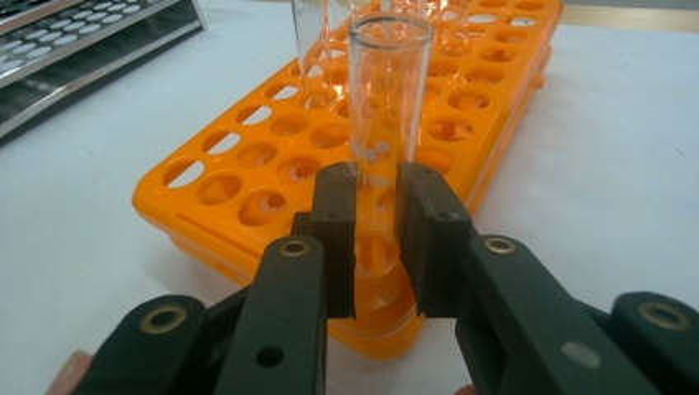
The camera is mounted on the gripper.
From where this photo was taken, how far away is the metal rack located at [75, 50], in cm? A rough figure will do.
Roughly 30 cm.
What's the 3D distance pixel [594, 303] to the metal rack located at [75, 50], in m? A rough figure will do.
Roughly 0.40 m.
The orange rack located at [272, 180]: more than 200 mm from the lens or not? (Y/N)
N.
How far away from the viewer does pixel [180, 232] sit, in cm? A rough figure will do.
Roughly 13 cm.
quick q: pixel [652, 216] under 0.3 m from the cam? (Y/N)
Y.
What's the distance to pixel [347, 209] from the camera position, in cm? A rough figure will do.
Roughly 8 cm.
